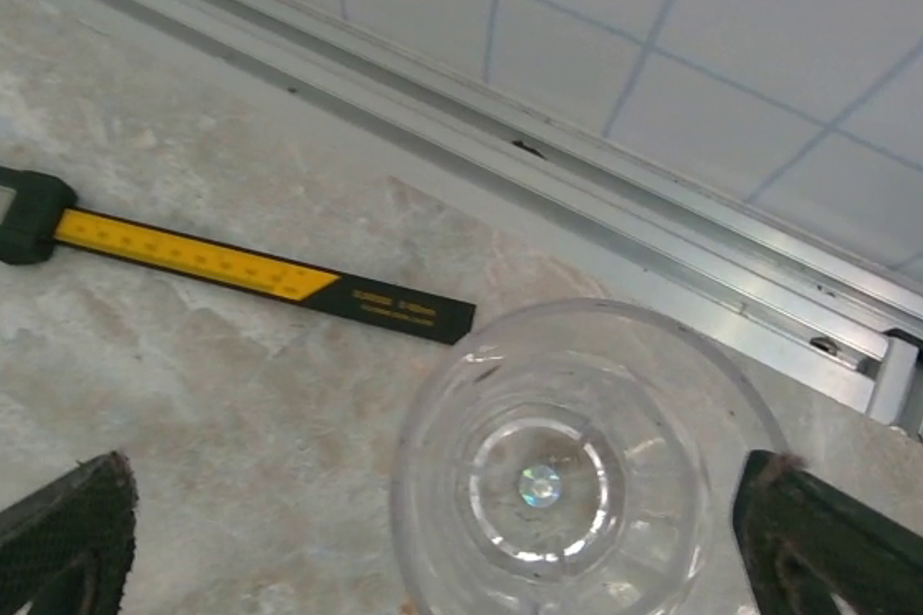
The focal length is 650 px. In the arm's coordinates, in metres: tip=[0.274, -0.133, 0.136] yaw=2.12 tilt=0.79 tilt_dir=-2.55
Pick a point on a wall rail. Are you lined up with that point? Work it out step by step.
Wall rail: at (629, 210)
Where the gripper would land if it went straight down: (448, 486)
Gap right in the picture ~ 0.073 m
Gap up in the picture ~ 0.103 m
Picture right, in the arm's axes = (cos(yaw), sin(yaw)) = (cos(2.12), sin(2.12)) = (-0.522, 0.853)
Picture up, in the arm's axes = (-sin(yaw), cos(yaw)) = (-0.853, -0.522)
Move = gap right * picture right + gap up * picture up = 0.073 * (-0.522, 0.853) + 0.103 * (-0.853, -0.522) = (-0.126, 0.009) m
Goal = tip + move = (0.274, -0.133) + (-0.126, 0.009) = (0.148, -0.124) m
Distance to move = sqrt((-0.126)**2 + 0.009**2) = 0.126 m
Lined up (within 0.02 m)? 0.126 >= 0.02, so no
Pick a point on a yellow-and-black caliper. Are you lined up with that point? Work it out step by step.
Yellow-and-black caliper: at (184, 255)
Where the gripper would land if it went straight down: (448, 486)
Gap right in the picture ~ -0.096 m
Gap up in the picture ~ 0.080 m
Picture right, in the arm's axes = (cos(yaw), sin(yaw)) = (cos(2.12), sin(2.12)) = (-0.522, 0.853)
Picture up, in the arm's axes = (-sin(yaw), cos(yaw)) = (-0.853, -0.522)
Move = gap right * picture right + gap up * picture up = -0.096 * (-0.522, 0.853) + 0.080 * (-0.853, -0.522) = (-0.018, -0.124) m
Goal = tip + move = (0.274, -0.133) + (-0.018, -0.124) = (0.256, -0.257) m
Distance to move = sqrt((-0.018)**2 + (-0.124)**2) = 0.125 m
Lined up (within 0.02 m)? 0.125 >= 0.02, so no
